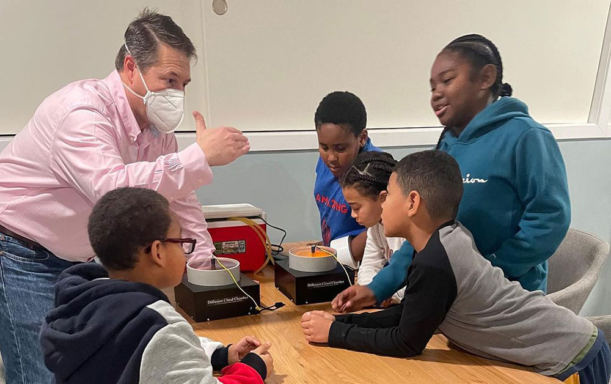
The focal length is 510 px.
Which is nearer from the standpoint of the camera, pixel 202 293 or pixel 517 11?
pixel 202 293

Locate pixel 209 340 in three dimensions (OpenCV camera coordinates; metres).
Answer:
(-0.22, 0.34, 1.16)

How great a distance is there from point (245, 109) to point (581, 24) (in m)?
1.92

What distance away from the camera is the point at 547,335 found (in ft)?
3.75

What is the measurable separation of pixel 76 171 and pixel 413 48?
1.83 m

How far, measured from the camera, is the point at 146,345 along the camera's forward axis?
2.73ft

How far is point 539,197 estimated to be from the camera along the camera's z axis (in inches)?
51.3

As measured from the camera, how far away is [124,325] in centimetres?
85

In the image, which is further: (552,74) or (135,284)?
(552,74)

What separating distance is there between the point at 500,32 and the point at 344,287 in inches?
73.1

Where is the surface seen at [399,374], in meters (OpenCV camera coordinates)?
(0.20, 0.39, 1.08)

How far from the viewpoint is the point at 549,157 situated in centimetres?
133

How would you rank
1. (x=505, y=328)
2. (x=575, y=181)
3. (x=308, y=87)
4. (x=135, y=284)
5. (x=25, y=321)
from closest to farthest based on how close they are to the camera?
1. (x=135, y=284)
2. (x=505, y=328)
3. (x=25, y=321)
4. (x=308, y=87)
5. (x=575, y=181)

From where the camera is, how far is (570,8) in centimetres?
274

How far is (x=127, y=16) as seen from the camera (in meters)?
2.14

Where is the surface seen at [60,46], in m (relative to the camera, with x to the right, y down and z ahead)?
(-1.01, -0.60, 2.09)

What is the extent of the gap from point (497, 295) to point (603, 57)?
2.32 meters

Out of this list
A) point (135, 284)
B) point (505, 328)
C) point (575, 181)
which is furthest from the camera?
point (575, 181)

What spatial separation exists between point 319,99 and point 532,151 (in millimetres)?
1295

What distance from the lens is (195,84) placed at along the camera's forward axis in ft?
7.47

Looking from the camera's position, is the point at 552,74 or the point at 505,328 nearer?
the point at 505,328

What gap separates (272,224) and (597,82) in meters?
2.03

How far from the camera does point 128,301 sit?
862mm
